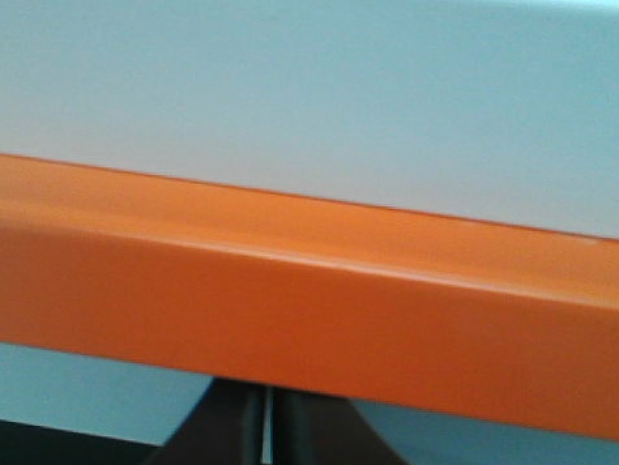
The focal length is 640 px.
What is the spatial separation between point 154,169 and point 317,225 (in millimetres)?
30

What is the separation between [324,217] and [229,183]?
1.8 centimetres

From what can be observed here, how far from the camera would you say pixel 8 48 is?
9.9 cm

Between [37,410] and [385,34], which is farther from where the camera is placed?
[37,410]

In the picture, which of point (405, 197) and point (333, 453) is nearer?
point (333, 453)

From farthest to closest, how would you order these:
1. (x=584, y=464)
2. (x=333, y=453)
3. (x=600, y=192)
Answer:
1. (x=584, y=464)
2. (x=600, y=192)
3. (x=333, y=453)

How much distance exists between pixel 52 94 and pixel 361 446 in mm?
72

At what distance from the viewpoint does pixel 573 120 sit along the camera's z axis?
0.094m

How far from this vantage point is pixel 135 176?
106 millimetres

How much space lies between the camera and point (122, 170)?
0.353 ft

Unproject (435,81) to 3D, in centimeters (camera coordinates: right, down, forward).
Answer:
(1.8, -2.2, 9.4)

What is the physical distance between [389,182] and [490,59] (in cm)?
2.3

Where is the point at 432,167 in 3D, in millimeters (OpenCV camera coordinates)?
(19, -10, 100)

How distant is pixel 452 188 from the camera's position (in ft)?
0.334

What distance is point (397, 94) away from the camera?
0.312ft

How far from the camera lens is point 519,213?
0.103 metres

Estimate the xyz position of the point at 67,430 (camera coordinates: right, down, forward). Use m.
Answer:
(-0.059, 0.048, 0.154)

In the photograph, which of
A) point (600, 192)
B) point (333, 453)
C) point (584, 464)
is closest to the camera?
point (333, 453)

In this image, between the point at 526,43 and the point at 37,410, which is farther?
the point at 37,410

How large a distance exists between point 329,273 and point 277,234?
11 mm

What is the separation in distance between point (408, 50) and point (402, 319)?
1.49 inches

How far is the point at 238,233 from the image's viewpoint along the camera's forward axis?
0.091 metres

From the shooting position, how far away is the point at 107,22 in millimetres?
95
